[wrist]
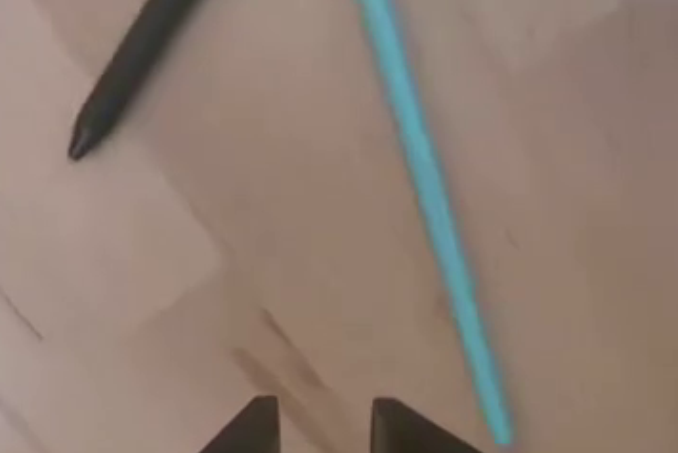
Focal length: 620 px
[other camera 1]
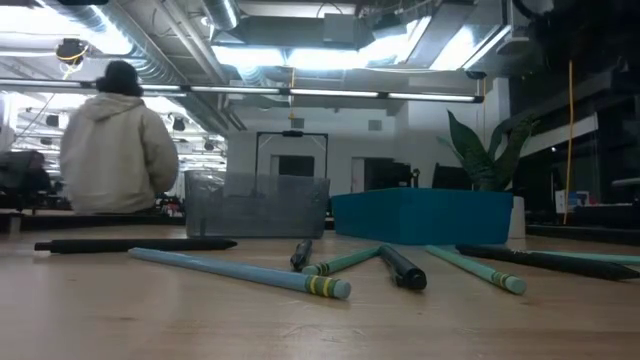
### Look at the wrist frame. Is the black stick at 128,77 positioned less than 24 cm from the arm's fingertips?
Yes.

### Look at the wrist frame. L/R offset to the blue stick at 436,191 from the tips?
Right: 3.4 cm.

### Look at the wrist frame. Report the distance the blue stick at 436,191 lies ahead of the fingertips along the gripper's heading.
8.0 cm.

